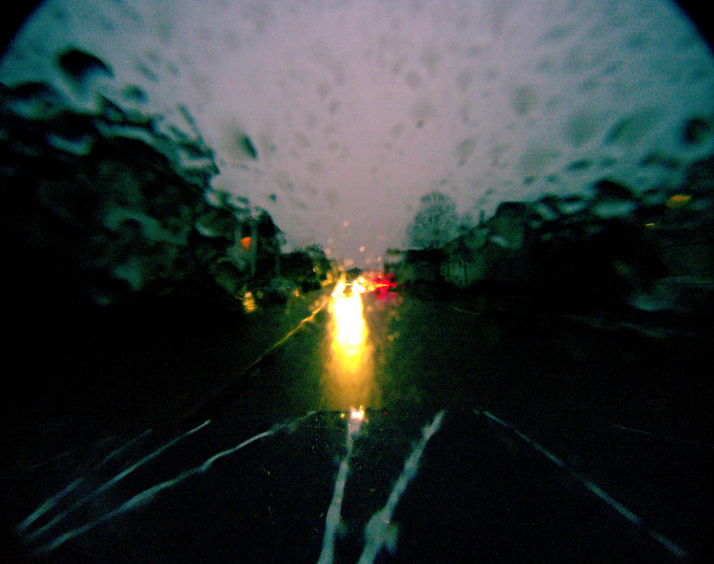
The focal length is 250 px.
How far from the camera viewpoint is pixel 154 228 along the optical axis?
36.2ft

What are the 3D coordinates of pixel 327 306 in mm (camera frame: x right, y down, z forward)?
(-2002, 1428, 16146)

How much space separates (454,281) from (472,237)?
20.4ft

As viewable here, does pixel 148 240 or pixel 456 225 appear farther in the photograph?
pixel 456 225

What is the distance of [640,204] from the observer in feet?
74.5

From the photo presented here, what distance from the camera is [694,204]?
437 inches

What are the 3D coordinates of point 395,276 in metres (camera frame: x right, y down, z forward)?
(10.36, -2.29, 69.86)

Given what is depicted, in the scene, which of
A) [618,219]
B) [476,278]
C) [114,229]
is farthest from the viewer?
[476,278]

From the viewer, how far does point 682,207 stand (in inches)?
453

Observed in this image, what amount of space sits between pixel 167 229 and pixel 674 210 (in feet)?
78.2

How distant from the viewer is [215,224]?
16.1 meters

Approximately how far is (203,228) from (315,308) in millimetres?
8326

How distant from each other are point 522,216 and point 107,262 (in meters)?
28.1

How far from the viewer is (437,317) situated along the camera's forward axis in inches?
433

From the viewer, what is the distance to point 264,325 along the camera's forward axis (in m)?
9.19

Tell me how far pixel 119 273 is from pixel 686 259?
23942 millimetres

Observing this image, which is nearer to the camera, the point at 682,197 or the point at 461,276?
the point at 682,197

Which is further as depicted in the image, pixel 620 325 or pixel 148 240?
pixel 148 240

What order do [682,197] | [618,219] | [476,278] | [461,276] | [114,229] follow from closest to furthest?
1. [114,229]
2. [682,197]
3. [618,219]
4. [476,278]
5. [461,276]

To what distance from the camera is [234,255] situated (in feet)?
61.2

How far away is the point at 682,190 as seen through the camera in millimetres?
11412

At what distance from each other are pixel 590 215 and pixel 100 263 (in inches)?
1296

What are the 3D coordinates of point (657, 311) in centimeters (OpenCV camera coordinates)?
(1172, 104, 982)
